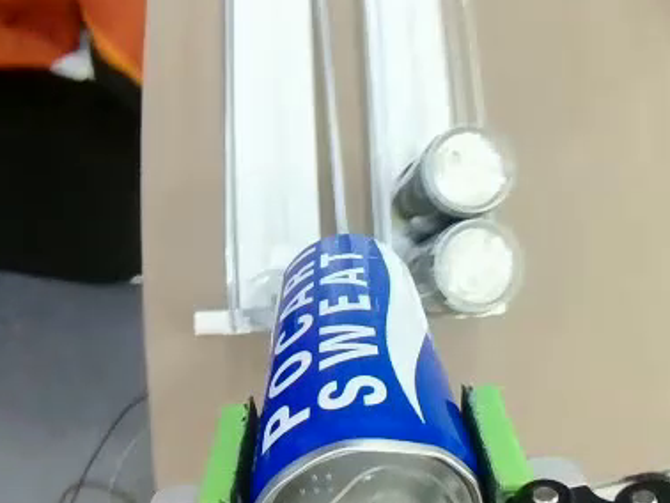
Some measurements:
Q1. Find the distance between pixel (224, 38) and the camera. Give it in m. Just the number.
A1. 0.522

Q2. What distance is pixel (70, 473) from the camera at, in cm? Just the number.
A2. 131.3

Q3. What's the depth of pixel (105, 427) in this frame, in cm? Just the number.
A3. 133.6

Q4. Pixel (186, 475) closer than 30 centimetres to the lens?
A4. No.

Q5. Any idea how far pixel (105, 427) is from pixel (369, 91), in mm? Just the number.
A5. 1110

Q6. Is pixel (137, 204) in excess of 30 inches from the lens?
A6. Yes.

